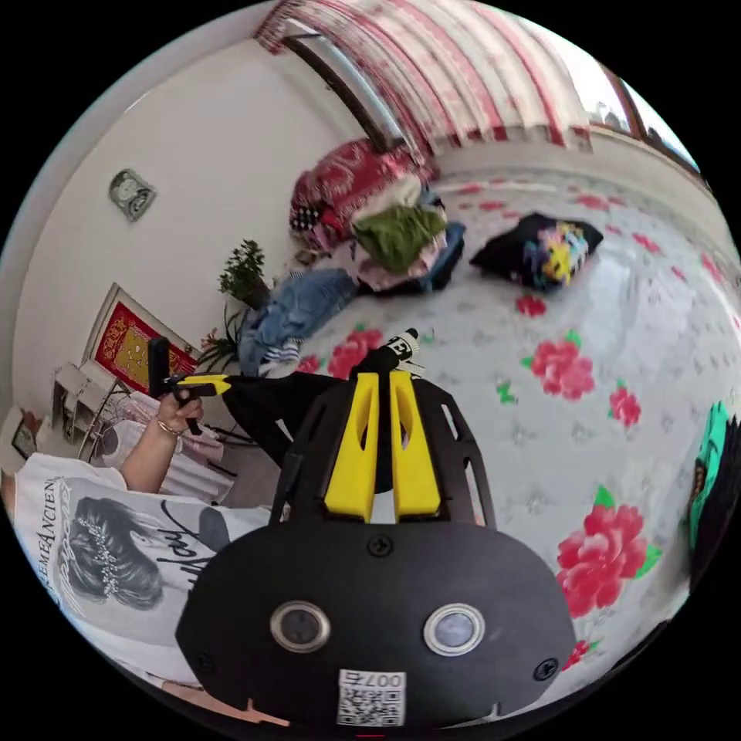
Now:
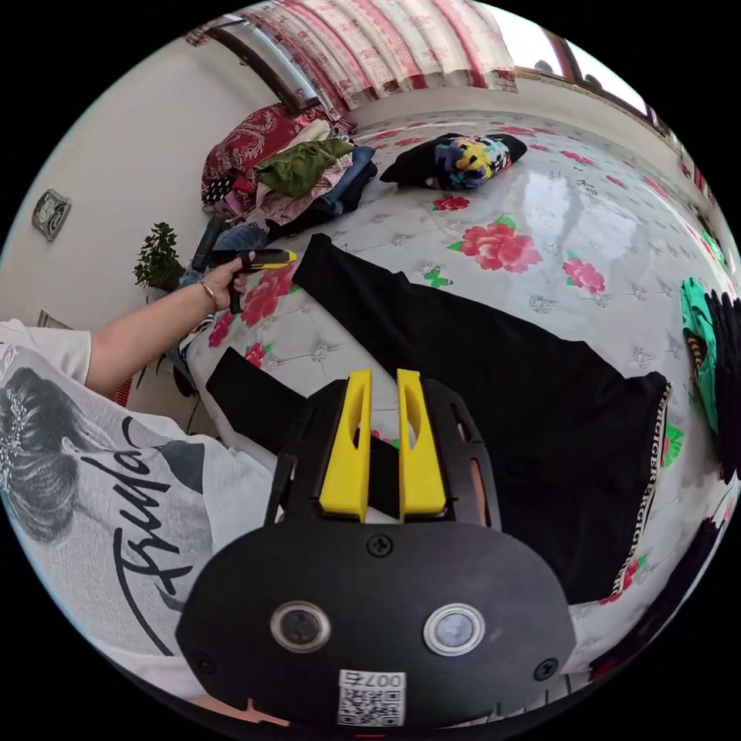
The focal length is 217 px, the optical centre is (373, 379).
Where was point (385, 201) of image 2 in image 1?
[471, 288]
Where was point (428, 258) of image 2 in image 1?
[502, 369]
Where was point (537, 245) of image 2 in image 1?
[594, 370]
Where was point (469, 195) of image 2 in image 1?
[547, 298]
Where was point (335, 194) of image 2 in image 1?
[429, 276]
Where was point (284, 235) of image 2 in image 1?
[373, 294]
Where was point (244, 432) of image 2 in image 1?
hidden
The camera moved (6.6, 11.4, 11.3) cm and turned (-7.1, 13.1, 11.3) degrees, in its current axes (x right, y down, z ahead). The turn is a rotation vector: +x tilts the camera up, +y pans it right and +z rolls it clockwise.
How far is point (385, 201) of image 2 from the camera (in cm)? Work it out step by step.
Match in image 1: (471, 288)
Lens distortion: too large to triangulate
Estimated depth ~ 52.7 cm
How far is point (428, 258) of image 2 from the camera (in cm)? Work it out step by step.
Match in image 1: (502, 369)
Lens distortion: too large to triangulate
Estimated depth ~ 39.2 cm
